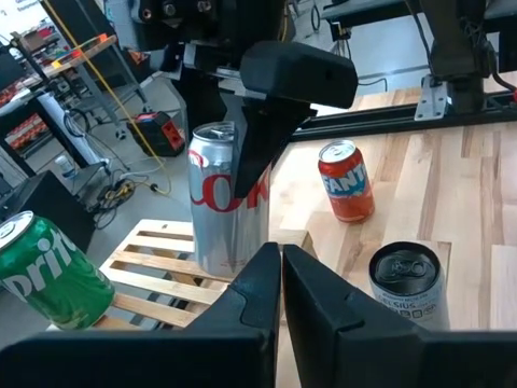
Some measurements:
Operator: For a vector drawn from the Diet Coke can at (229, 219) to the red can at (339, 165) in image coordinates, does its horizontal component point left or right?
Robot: right
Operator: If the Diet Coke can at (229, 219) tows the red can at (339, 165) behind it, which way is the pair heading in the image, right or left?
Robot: left
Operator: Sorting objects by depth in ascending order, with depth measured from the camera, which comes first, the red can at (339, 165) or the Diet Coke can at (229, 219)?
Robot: the Diet Coke can
